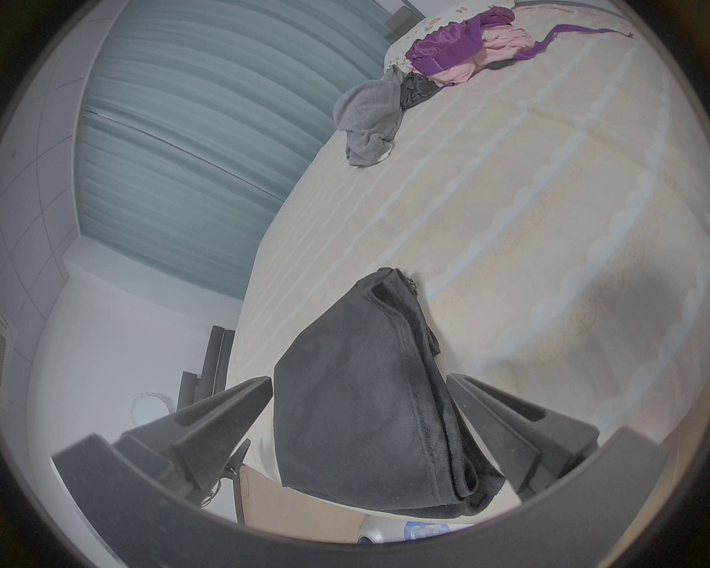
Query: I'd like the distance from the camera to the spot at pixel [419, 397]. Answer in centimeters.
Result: Its depth is about 12.1 cm.
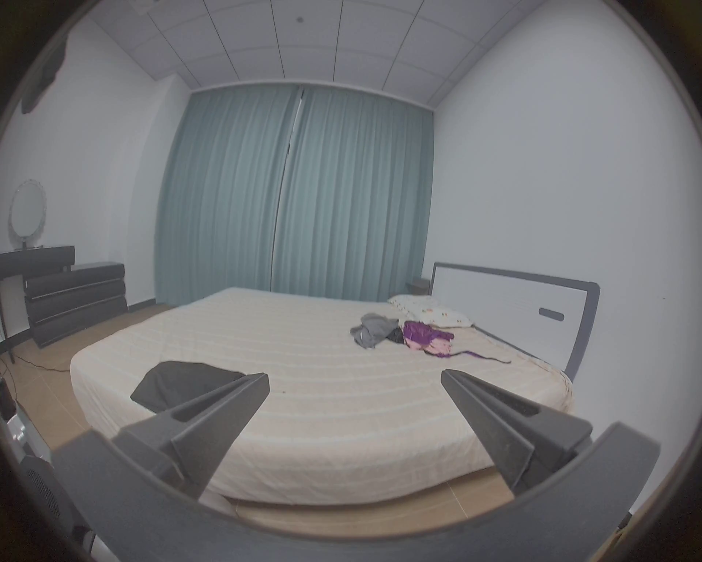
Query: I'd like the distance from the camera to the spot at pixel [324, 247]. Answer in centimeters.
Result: Its depth is about 195.1 cm.
